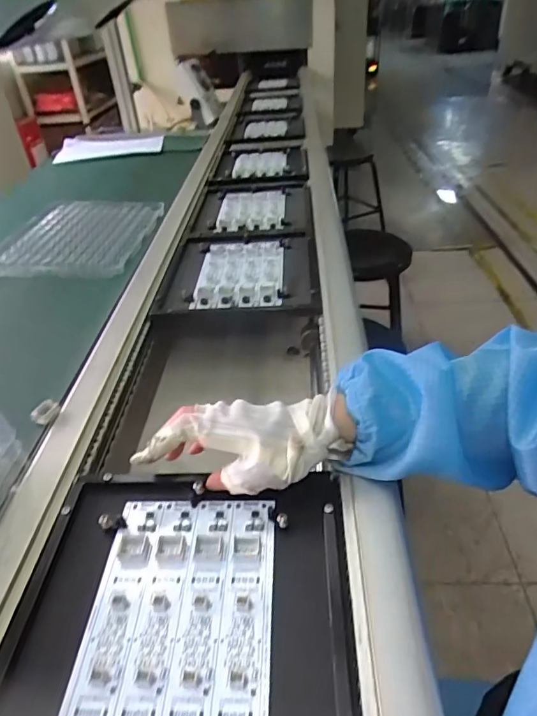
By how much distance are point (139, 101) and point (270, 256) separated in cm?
182.6

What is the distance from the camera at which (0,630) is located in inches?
13.54

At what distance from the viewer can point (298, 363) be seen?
0.713m

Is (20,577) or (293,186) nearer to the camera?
(20,577)

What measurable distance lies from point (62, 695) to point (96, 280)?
0.599 meters

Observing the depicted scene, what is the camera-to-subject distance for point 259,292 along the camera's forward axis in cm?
67.8

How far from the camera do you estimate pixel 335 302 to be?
25.00 inches

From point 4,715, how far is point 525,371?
0.425 m

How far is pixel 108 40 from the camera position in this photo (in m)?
1.229

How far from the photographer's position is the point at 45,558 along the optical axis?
0.381 meters

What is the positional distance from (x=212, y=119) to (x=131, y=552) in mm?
1925

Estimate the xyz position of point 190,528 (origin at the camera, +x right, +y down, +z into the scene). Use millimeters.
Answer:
(-64, 138, 392)

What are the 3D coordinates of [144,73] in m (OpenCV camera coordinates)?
(-0.553, -1.266, 2.143)

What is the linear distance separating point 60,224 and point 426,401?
75.0cm

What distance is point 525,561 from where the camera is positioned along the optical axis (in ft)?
3.544

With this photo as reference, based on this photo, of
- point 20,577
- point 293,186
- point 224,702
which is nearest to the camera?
point 224,702

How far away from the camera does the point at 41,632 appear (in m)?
0.343

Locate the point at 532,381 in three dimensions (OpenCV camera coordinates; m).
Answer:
(0.201, 0.018, 0.367)

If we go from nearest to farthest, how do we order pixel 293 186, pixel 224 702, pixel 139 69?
pixel 224 702
pixel 293 186
pixel 139 69

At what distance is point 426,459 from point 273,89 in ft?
6.643

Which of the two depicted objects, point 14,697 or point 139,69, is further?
point 139,69

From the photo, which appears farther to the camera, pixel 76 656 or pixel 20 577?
pixel 20 577

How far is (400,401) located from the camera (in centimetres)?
39.5
